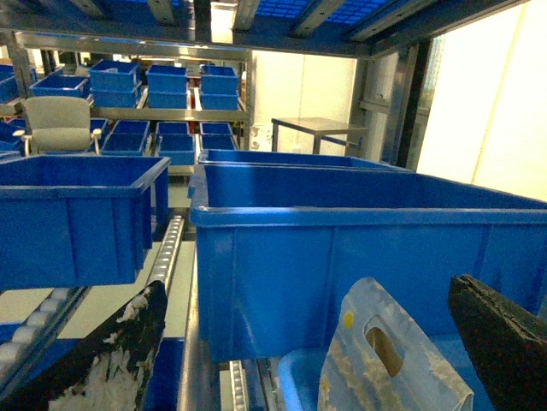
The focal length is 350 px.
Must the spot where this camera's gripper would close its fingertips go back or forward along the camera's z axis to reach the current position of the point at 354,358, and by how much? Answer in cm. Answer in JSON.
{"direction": "forward", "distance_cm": 14.2}

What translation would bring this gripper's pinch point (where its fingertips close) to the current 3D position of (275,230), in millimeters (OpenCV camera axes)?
(-14, -4, 232)

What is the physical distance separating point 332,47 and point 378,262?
0.716 meters

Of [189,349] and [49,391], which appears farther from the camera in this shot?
[189,349]

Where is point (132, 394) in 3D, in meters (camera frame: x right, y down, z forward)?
(-0.035, 0.043, 0.081)

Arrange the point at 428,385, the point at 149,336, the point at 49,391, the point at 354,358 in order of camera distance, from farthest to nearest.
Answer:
the point at 354,358 → the point at 428,385 → the point at 149,336 → the point at 49,391

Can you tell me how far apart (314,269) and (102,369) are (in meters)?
0.297

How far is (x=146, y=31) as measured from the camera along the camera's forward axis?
2.593ft

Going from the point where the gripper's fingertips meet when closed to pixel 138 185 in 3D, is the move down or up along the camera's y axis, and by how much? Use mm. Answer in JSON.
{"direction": "up", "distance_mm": 65}

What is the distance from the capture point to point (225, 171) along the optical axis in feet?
2.111

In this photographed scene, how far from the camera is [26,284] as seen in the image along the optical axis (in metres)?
0.542

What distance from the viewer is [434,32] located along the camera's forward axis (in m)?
0.700

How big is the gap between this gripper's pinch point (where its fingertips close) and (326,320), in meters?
0.293

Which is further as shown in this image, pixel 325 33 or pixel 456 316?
pixel 325 33

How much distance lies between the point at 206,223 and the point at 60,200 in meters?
0.336

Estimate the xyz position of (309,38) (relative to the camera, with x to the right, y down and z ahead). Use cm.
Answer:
(7.4, -44.1, 87.2)

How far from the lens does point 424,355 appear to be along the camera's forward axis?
18.8cm

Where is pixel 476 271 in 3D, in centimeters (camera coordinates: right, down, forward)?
(23.8, 7.3, 41.3)

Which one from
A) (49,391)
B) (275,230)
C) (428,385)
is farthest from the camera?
(275,230)

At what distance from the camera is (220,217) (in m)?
0.307

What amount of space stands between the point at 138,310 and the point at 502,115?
1.735m

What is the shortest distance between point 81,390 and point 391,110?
933 millimetres

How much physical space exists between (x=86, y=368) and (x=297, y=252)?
285mm

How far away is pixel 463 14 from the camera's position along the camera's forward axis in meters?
0.607

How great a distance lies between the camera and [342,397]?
0.833 feet

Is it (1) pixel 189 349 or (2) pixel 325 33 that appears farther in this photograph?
(2) pixel 325 33

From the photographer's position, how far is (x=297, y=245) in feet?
1.126
